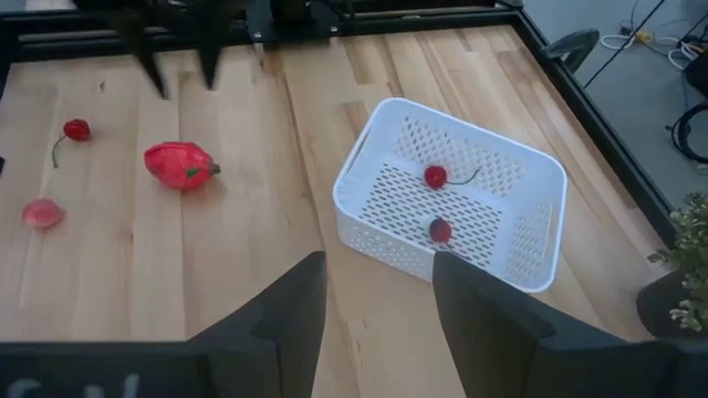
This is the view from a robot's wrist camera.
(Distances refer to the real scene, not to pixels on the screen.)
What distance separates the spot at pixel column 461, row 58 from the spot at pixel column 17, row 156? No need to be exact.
574mm
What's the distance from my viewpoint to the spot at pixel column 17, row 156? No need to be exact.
386mm
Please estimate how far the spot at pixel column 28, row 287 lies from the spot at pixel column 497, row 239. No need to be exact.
457mm
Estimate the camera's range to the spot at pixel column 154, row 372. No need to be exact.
35mm
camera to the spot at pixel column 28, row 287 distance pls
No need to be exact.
321mm
